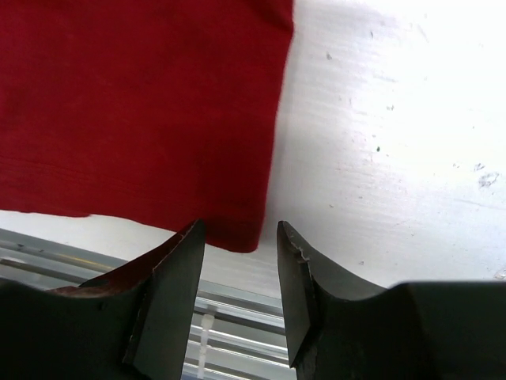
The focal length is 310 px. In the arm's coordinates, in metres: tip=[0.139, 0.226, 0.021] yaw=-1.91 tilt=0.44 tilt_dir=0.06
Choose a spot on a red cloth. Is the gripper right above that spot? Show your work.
Red cloth: at (139, 104)
Going straight down, the gripper lands at: (244, 218)
Gap right in the picture ≈ -0.046 m
Gap up in the picture ≈ 0.056 m
Picture right, in the arm's axes = (cos(yaw), sin(yaw)) = (cos(-1.91), sin(-1.91)) = (-0.333, -0.943)
Picture up, in the arm's axes = (-sin(yaw), cos(yaw)) = (0.943, -0.333)
Move = gap right × picture right + gap up × picture up = -0.046 × (-0.333, -0.943) + 0.056 × (0.943, -0.333) = (0.068, 0.025) m
Target = tip + move = (0.139, 0.226) + (0.068, 0.025) = (0.207, 0.251) m
Length of the move = √(0.068² + 0.025²) = 0.072 m
Lined up (within 0.02 m)? 0.072 ≥ 0.02, so no
